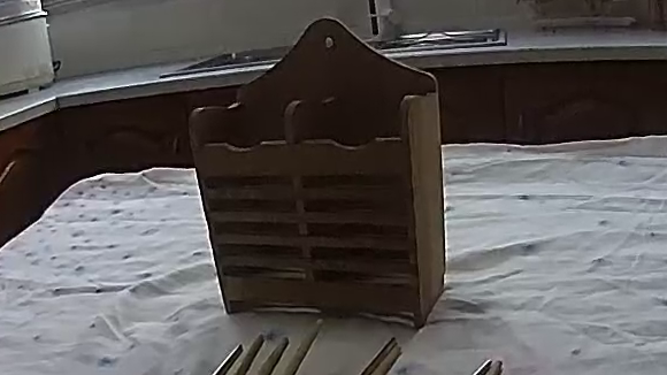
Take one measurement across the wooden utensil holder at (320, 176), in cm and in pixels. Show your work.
Real size ≈ 19.3 cm
Edges: (309, 25), (323, 312)
Size in the image = √((323 − 309)² + (312 − 25)²) = 287 px
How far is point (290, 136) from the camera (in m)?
0.420
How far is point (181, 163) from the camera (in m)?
1.626
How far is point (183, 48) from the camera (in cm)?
214.8
